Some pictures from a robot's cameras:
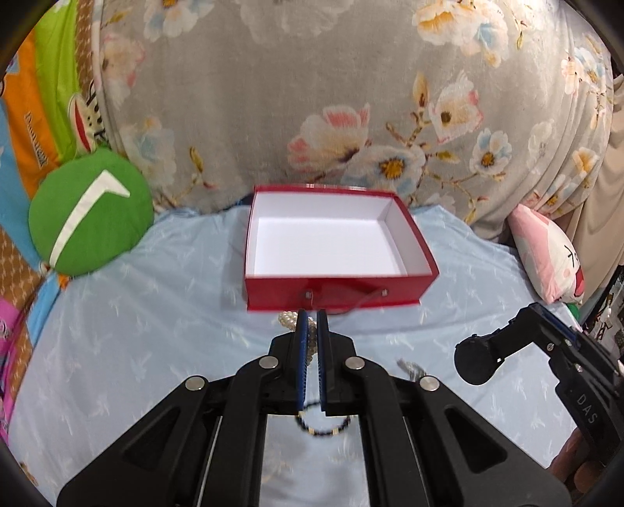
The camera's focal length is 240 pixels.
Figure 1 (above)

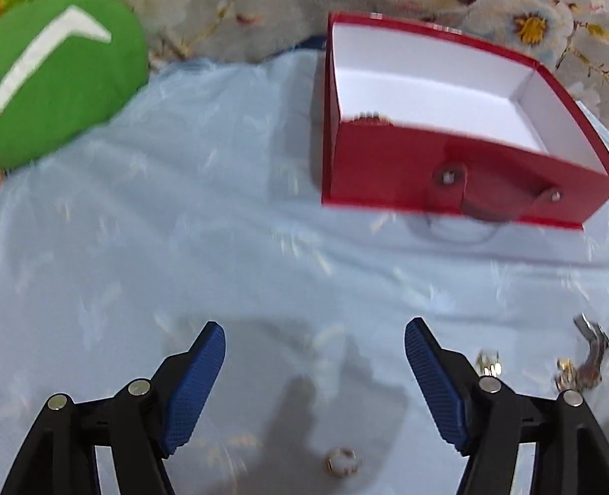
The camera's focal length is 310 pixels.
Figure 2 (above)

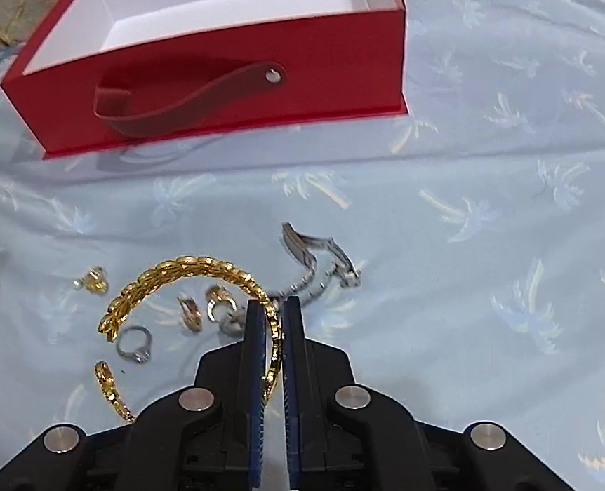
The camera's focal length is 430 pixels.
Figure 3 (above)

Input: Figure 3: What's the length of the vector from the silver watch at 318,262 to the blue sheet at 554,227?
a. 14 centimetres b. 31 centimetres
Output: a
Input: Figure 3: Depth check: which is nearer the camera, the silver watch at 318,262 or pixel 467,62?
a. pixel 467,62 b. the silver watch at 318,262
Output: b
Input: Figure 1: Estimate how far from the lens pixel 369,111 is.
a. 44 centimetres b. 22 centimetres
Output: a
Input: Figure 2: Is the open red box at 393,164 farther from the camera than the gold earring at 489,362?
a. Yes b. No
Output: a
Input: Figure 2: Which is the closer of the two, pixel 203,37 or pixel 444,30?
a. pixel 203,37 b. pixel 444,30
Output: b
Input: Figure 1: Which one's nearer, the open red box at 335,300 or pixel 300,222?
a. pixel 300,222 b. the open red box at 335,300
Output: b
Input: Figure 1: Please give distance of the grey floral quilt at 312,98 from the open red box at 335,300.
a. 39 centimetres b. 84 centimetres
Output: a
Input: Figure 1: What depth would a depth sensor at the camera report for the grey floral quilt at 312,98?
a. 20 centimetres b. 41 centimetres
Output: b
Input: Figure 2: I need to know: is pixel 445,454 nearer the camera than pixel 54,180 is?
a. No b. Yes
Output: b
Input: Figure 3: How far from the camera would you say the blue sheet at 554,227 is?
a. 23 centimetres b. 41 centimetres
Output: a
